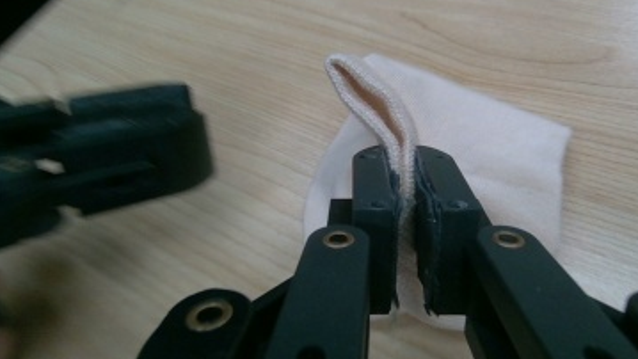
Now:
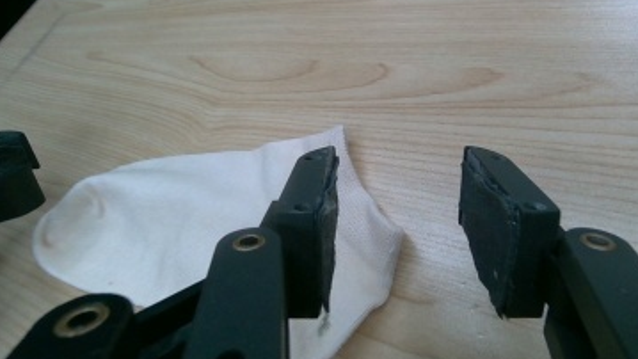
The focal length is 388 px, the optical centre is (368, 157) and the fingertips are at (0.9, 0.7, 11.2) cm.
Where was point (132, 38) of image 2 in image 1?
out of view
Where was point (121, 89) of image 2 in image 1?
[301, 38]
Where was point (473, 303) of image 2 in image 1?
out of view
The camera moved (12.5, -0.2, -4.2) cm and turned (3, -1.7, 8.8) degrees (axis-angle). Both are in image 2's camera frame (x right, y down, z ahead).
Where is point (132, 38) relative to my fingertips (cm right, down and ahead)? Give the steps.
Same point in image 1: out of view, so can't triangulate
Depth by eye ~ 28.4 cm
Right of the camera ~ -17.5 cm
Down from the camera ~ -8.8 cm
From the fingertips = (right, down, depth) - fingertips = (-17.5, -8.8, 28.4) - (0.9, 0.7, 11.2) = (-18.4, -9.5, 17.2) cm
Would closing now pinch that exact spot? no
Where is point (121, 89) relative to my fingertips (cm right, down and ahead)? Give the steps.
Same point in image 1: (301, 38)
Lens distortion: small
Corrected for the turn = (301, 38) rotated by (-3, 1.7, -8.8) degrees = (298, 71)
Shift in x = 298 - 121 = 177 px
Pixels from centre = 298 - 368 = -70 px
Depth = (focal length * move right - pixels from centre * move ahead) / shift = (388 * 12.5 - (-70) * (-4.2)) / 177 = (4850 - 294) / 177 = 4556 / 177 = 25.7 cm
Right of the camera ~ -16.5 cm
Down from the camera ~ -4.6 cm
From the fingertips = (right, down, depth) - fingertips = (-16.5, -4.6, 25.7) - (0.9, 0.7, 11.2) = (-17.4, -5.3, 14.5) cm
Would closing now pinch that exact spot? no
